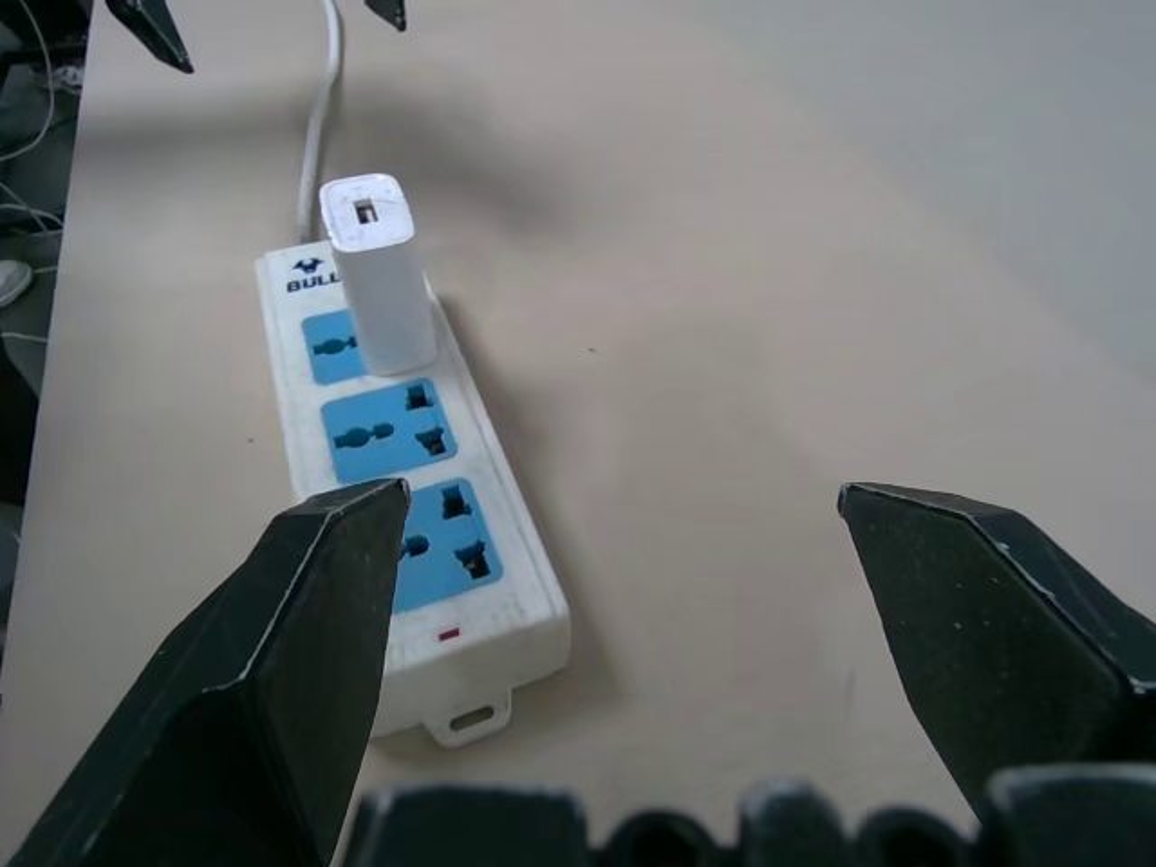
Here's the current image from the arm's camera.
(1) Using top-left origin pixel coordinates, which of the power strip or the white charger has the minimum vertical coordinate?
a. the white charger b. the power strip
Solution: a
(2) When a scanner sweeps this picture from top to bottom, does it reach the power strip earlier than the white charger?
a. no b. yes
Solution: a
(3) If the hand sits mid-frame, which side of it, left or right, has less room to spare because of the white charger?
a. right b. left
Solution: b
